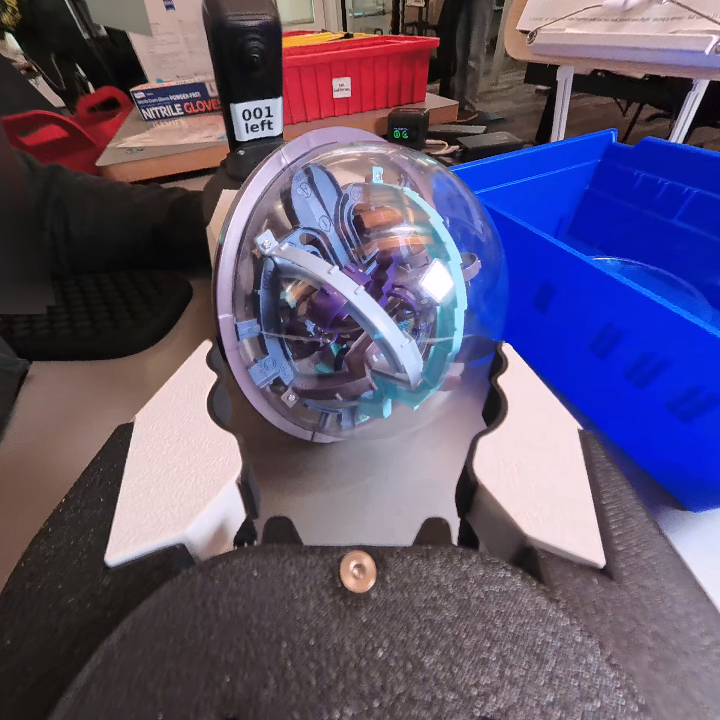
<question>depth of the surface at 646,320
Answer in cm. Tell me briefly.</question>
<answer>14.8 centimeters.</answer>
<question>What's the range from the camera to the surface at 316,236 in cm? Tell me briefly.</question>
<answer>Roughly 11.8 centimeters.</answer>
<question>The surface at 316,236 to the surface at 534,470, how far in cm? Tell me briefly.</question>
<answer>Roughly 10.6 centimeters.</answer>
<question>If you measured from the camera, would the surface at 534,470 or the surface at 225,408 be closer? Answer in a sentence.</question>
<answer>It looks like the surface at 534,470 is nearer.</answer>
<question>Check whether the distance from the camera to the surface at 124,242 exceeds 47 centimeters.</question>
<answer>no</answer>
